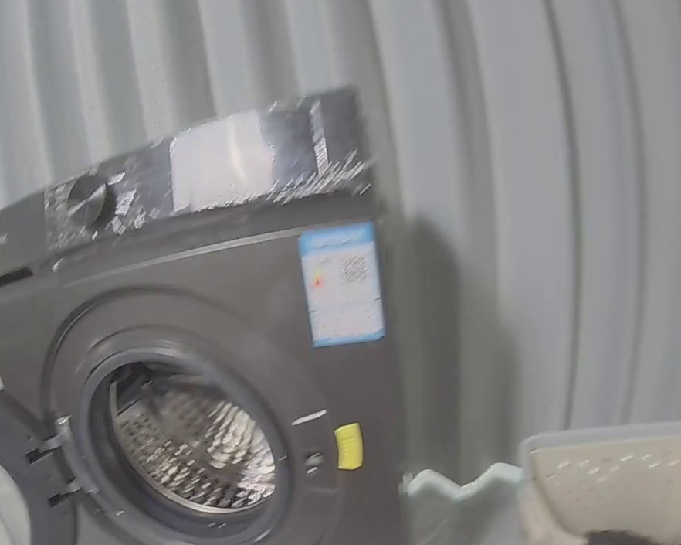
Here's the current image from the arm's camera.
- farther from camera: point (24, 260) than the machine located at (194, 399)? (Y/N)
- N.
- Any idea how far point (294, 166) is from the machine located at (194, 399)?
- 57.0 centimetres.
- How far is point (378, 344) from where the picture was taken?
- 39.8 centimetres.
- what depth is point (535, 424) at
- 93.5 centimetres.
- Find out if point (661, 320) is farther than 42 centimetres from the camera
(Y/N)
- Y.
